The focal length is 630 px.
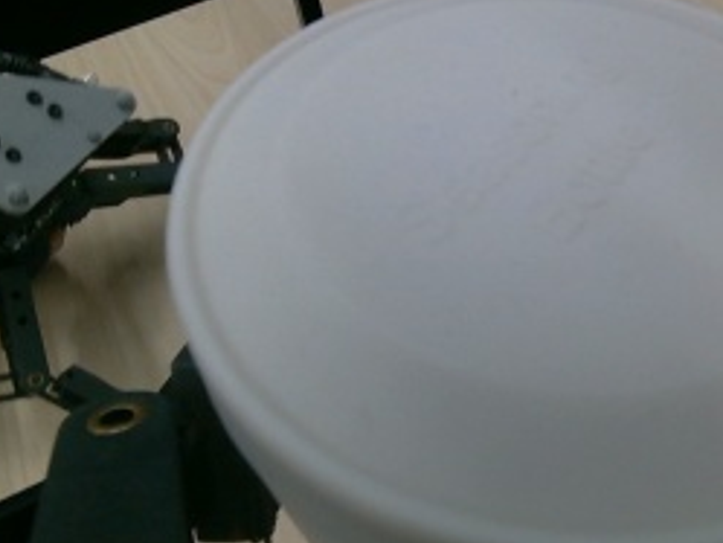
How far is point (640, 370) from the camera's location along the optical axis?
5.8cm

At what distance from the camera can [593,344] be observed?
0.198 feet

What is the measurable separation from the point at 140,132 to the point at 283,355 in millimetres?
268

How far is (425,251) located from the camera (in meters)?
0.069

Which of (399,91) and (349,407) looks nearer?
(349,407)

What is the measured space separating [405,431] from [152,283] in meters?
0.281

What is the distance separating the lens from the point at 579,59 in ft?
0.280

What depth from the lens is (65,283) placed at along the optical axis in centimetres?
32.6

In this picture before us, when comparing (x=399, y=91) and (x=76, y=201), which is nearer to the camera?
(x=399, y=91)

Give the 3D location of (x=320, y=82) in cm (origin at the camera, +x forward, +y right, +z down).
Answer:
(8.7, -0.5, -2.6)

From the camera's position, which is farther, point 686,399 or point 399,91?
point 399,91

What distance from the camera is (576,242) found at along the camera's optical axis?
6.8 cm

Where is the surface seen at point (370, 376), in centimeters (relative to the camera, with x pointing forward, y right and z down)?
(6.1, 0.1, 1.0)

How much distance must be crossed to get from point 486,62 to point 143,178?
0.237 m

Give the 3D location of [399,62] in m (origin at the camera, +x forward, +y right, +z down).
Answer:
(0.088, 0.005, -0.029)

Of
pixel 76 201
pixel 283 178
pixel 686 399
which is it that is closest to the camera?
pixel 686 399

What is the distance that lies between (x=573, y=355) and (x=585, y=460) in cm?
1.0

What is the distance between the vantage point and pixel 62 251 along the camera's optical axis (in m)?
0.339

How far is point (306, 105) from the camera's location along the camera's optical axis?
0.278 feet

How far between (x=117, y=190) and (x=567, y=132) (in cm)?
24.9

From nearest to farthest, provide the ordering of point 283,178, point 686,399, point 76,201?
1. point 686,399
2. point 283,178
3. point 76,201

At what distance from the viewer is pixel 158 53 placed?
1.430 feet

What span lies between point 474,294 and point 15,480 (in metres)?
0.262
